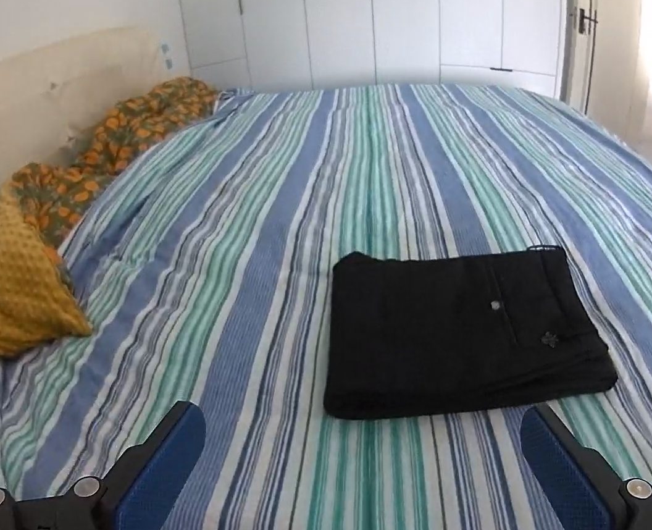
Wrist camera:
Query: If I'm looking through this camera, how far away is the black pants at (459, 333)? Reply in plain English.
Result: 16.1 inches from the camera.
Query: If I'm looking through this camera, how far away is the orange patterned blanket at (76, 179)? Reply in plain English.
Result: 30.9 inches from the camera.
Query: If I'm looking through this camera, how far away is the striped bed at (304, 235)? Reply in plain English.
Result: 25.2 inches from the camera.
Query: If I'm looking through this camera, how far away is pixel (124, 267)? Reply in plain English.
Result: 25.0 inches from the camera.
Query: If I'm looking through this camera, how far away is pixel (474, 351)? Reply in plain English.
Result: 15.0 inches from the camera.
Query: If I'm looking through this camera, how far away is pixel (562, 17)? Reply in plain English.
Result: 69.1 inches from the camera.
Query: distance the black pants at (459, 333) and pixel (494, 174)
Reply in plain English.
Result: About 19.8 inches apart.
